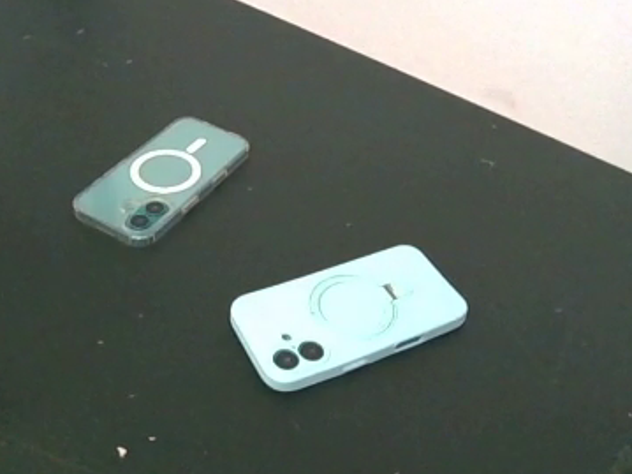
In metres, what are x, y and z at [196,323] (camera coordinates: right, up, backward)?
(-0.079, -0.057, -0.449)

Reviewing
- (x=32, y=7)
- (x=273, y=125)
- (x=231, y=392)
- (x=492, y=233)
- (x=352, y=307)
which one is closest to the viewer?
(x=231, y=392)

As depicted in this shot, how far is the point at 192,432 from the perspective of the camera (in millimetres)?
391

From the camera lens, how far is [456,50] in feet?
2.209

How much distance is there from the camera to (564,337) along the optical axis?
474mm

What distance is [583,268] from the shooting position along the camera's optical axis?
52.7cm

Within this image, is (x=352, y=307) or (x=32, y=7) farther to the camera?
(x=32, y=7)

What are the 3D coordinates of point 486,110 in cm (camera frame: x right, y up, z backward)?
(16.4, 12.2, -67.9)

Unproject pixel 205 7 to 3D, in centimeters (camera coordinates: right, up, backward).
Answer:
(-12.8, 26.3, -78.5)

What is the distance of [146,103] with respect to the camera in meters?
0.631

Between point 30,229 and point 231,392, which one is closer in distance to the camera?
point 231,392

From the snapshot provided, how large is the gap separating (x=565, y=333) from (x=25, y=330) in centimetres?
35.8

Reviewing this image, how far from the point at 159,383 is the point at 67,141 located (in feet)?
0.866

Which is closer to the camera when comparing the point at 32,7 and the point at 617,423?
the point at 617,423

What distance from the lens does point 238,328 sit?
43.8 cm

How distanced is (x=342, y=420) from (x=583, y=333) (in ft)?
0.606

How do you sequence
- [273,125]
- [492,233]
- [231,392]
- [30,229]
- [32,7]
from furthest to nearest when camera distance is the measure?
[32,7]
[273,125]
[492,233]
[30,229]
[231,392]

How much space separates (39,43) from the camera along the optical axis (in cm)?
69.4

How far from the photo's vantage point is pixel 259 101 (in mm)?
652

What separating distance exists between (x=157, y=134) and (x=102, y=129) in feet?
0.159

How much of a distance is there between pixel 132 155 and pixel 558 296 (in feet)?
1.130

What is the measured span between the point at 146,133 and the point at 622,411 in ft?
1.384

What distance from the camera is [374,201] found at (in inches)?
21.98
